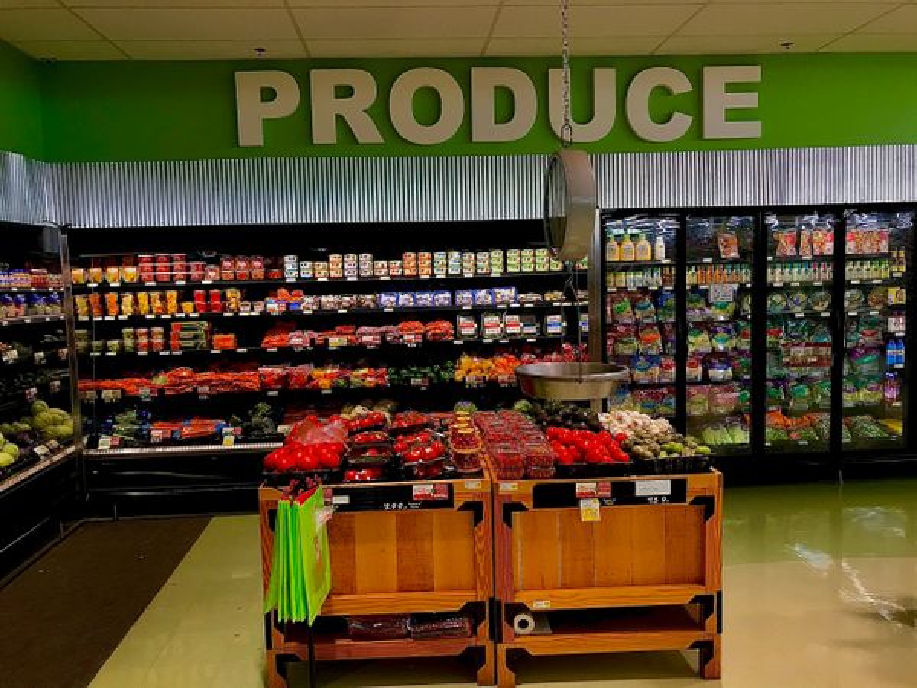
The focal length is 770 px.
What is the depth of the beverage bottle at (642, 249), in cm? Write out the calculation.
Edges: (643, 233), (642, 261)
Real size ≈ 23.4 cm
Apparent size = √((643 - 642)² + (261 - 233)²) = 28 px
Depth = focal length · real size / apparent size = 770 · 23.4 / 28 = 643.5 cm
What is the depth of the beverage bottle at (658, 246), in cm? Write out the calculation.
Edges: (659, 235), (659, 261)
Real size ≈ 22.3 cm
Apparent size = 261 - 235 = 26 px
Depth = focal length · real size / apparent size = 770 · 22.3 / 26 = 660.4 cm
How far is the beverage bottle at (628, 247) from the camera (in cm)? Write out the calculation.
Edges: (627, 234), (627, 261)
Real size ≈ 23.3 cm
Apparent size = 261 - 234 = 27 px
Depth = focal length · real size / apparent size = 770 · 23.3 / 27 = 664.5 cm
